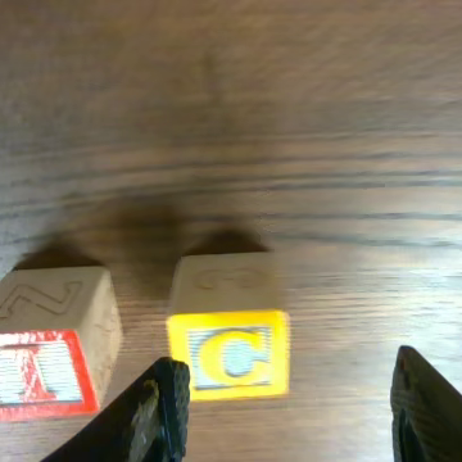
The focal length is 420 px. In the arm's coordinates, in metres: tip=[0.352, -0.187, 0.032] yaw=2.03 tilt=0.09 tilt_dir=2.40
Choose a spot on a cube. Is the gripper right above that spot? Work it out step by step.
Cube: at (36, 340)
Where the gripper would land: (266, 339)
Error right in the image ≈ -0.056 m
Error up in the image ≈ 0.003 m
Image right, in the arm's axes = (cos(yaw), sin(yaw)) = (cos(2.03), sin(2.03)) = (-0.443, 0.896)
Image up, in the arm's axes = (-sin(yaw), cos(yaw)) = (-0.896, -0.443)
Move = error right · image right + error up · image up = -0.056 · (-0.443, 0.896) + 0.003 · (-0.896, -0.443) = (0.022, -0.052) m
New position = tip + move = (0.352, -0.187) + (0.022, -0.052) = (0.374, -0.239) m
Distance to move = √(0.022² + (-0.052)²) = 0.056 m
Lined up (within 0.02 m)? 0.056 ≥ 0.02, so no
